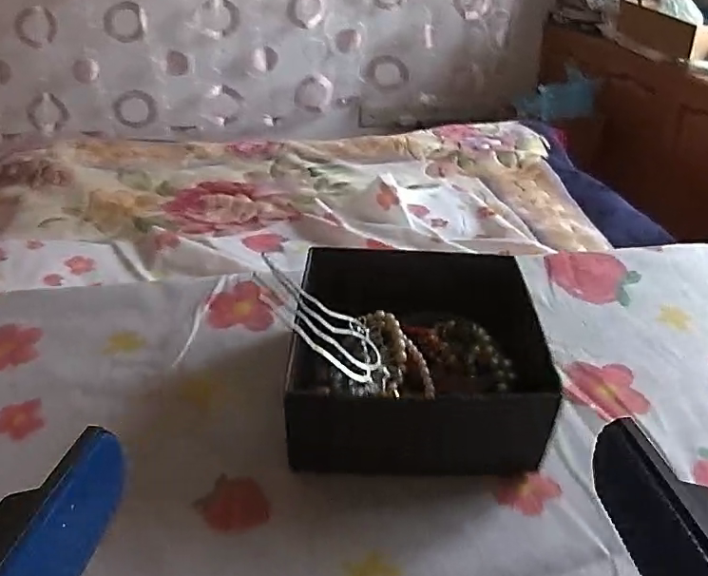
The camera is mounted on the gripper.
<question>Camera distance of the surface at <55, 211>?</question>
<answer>The surface at <55, 211> has a depth from the camera of 1.024 m.</answer>
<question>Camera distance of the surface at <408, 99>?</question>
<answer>The surface at <408, 99> has a depth from the camera of 2.139 m.</answer>
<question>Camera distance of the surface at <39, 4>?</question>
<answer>The surface at <39, 4> has a depth from the camera of 1.613 m.</answer>
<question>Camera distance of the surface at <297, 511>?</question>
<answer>The surface at <297, 511> has a depth from the camera of 0.262 m.</answer>
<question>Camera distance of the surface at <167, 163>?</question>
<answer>The surface at <167, 163> has a depth from the camera of 1.276 m.</answer>
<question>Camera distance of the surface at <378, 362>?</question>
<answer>The surface at <378, 362> has a depth from the camera of 0.317 m.</answer>
